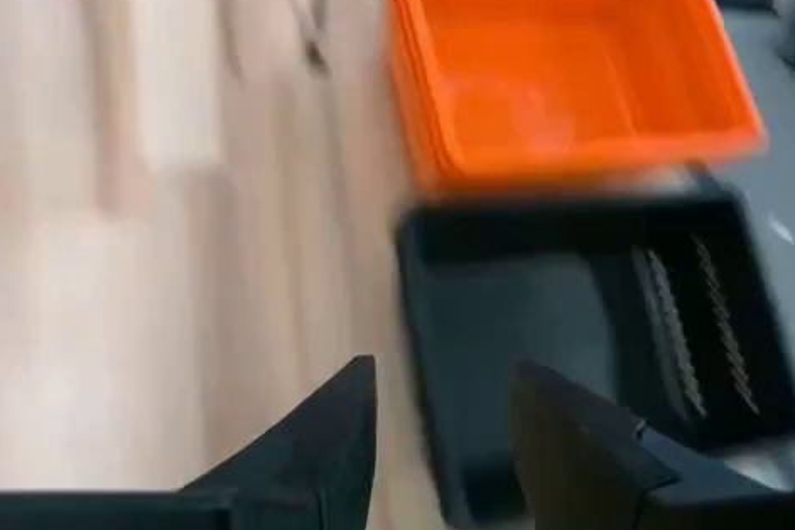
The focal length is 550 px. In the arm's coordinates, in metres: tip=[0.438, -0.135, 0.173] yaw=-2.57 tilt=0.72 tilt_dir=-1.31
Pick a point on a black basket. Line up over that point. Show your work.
Black basket: at (605, 287)
Going straight down, the gripper lands at: (324, 429)
Gap right in the image ≈ 0.130 m
Gap up in the image ≈ 0.067 m
Image right, in the arm's axes = (cos(yaw), sin(yaw)) = (cos(-2.57), sin(-2.57)) = (-0.841, -0.541)
Image up, in the arm's axes = (-sin(yaw), cos(yaw)) = (0.541, -0.841)
Move = gap right × image right + gap up × image up = 0.130 × (-0.841, -0.541) + 0.067 × (0.541, -0.841) = (-0.073, -0.127) m
Target = tip + move = (0.438, -0.135) + (-0.073, -0.127) = (0.365, -0.262) m
Distance to move = √((-0.073)² + (-0.127)²) = 0.146 m
Lined up before moving (within 0.02 m)? 0.146 ≥ 0.02, so no
